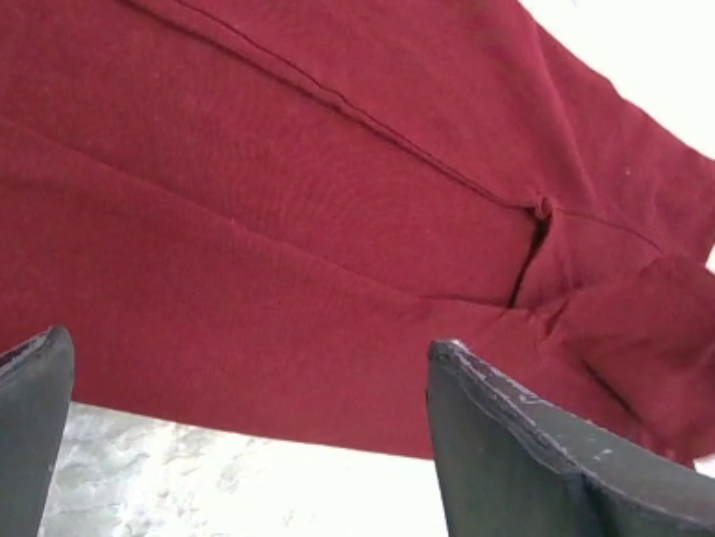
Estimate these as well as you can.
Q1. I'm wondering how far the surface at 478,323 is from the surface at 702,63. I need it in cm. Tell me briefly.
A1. Going straight from the surface at 702,63 to the surface at 478,323 covers 35.2 cm.

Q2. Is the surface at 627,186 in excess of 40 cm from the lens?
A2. Yes.

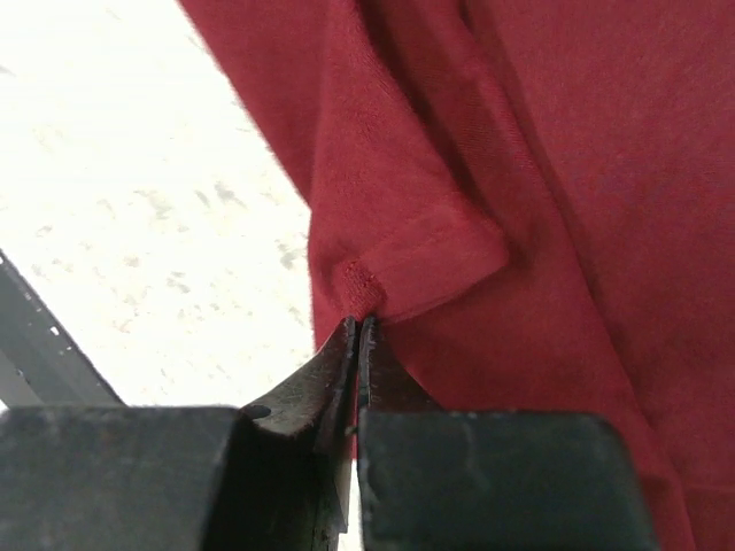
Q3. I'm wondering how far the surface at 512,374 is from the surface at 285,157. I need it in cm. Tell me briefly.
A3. Going straight from the surface at 285,157 to the surface at 512,374 covers 11.0 cm.

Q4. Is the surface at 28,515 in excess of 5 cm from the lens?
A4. No.

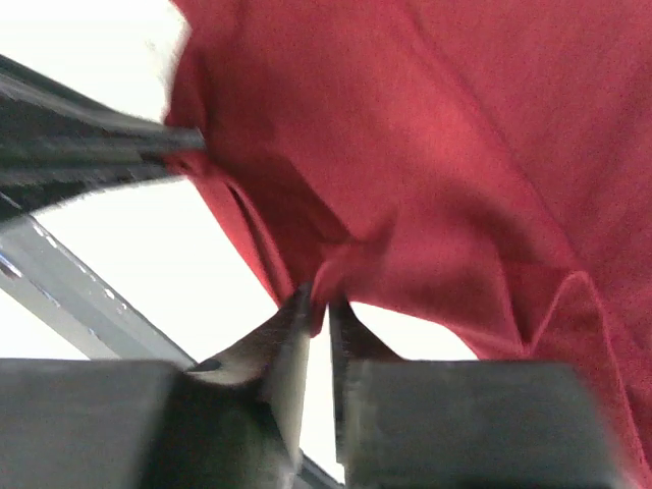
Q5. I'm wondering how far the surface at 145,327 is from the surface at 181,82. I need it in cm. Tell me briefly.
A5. Going straight from the surface at 181,82 to the surface at 145,327 covers 21.5 cm.

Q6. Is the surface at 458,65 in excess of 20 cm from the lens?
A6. No.

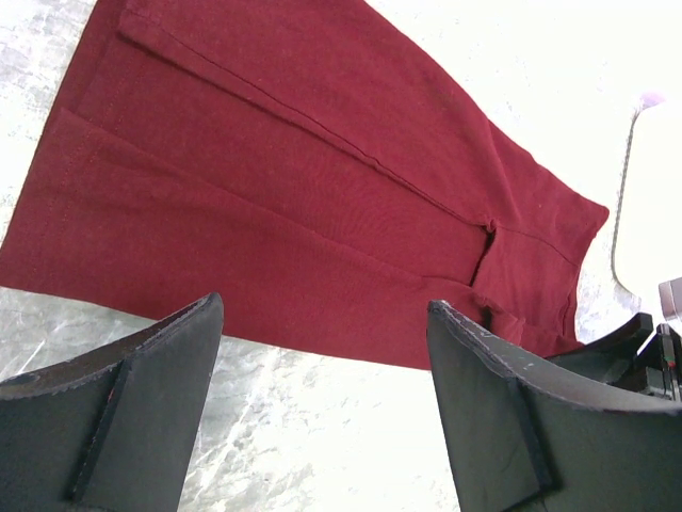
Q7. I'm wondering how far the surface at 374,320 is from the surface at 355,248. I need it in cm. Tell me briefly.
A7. Going straight from the surface at 355,248 to the surface at 374,320 covers 6.4 cm.

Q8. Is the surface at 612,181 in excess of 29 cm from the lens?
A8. Yes.

